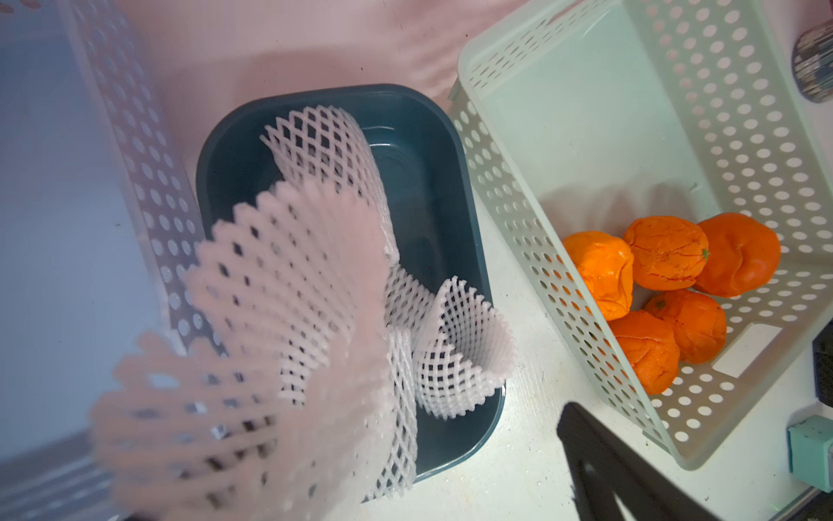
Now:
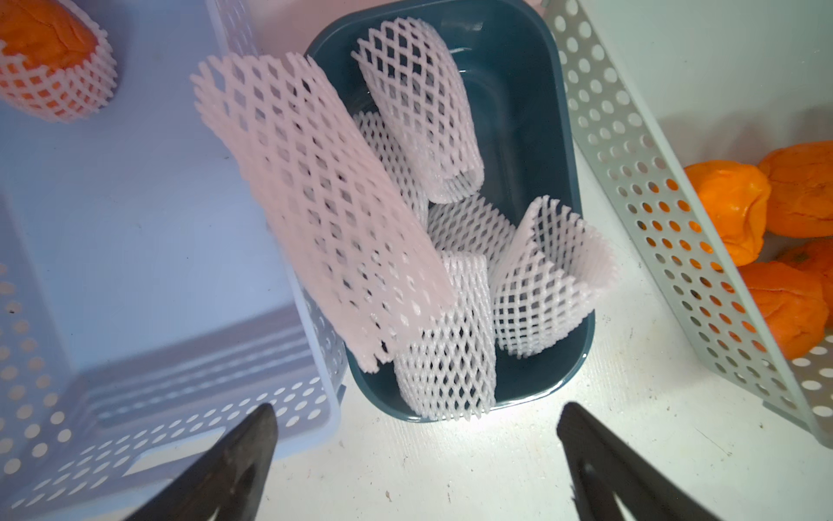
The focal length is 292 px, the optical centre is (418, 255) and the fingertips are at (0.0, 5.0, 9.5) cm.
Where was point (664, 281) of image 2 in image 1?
[565, 330]
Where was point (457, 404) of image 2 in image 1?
[379, 483]
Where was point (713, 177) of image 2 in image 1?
[592, 248]
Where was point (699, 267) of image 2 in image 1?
[587, 324]
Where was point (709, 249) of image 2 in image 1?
[591, 312]
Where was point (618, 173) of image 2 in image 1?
[522, 241]
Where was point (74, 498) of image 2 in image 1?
out of view
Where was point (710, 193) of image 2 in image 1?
[591, 261]
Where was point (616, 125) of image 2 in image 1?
[515, 205]
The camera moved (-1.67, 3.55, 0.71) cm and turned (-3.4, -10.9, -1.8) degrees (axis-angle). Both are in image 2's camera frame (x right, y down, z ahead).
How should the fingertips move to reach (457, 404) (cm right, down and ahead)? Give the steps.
In image 1: (379, 483)
Lens distortion: small, but non-square pixels can throw off triangulation
Depth ≈ 17.8 cm
Right of the camera ≈ 2.4 cm
Down from the camera ≈ 8.5 cm
Offset = (right, down, depth) − fingertips = (2.4, 8.5, 17.8) − (0.0, 5.0, 9.5) = (2.4, 3.5, 8.3) cm
Between the fingers? no
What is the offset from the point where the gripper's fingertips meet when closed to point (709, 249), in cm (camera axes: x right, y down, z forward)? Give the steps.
In image 1: (591, 312)
Lens distortion: small, but non-square pixels can throw off triangulation
Depth ≈ 18.4 cm
Right of the camera = (x − centre x) × depth / focal length = (709 − 418) × 18.4 / 292 = 18.3 cm
Down from the camera = (y − centre y) × depth / focal length = (249 − 255) × 18.4 / 292 = -0.4 cm
Offset = (right, down, depth) − fingertips = (18.3, -0.4, 18.4) − (0.0, 5.0, 9.5) = (18.3, -5.4, 8.9) cm
Between the fingers? no
